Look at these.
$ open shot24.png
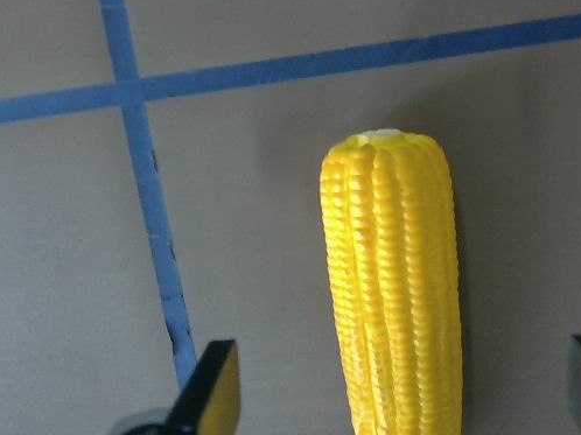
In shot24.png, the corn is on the right.
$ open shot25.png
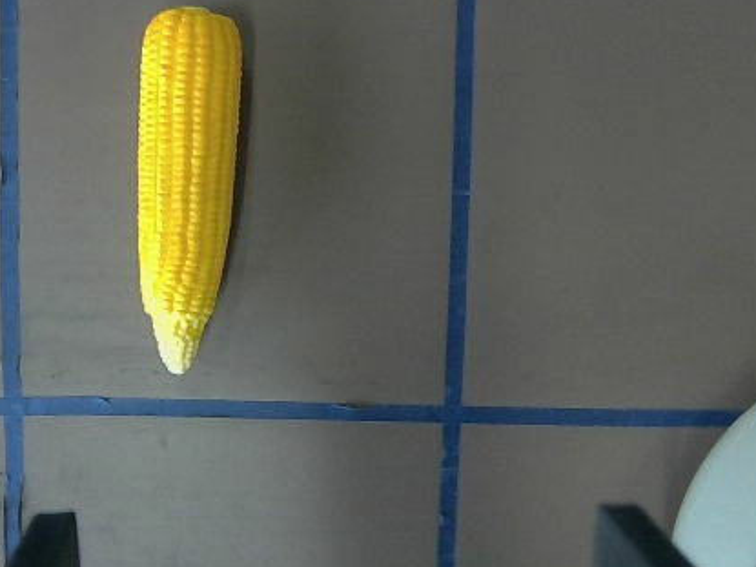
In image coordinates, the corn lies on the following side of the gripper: left.
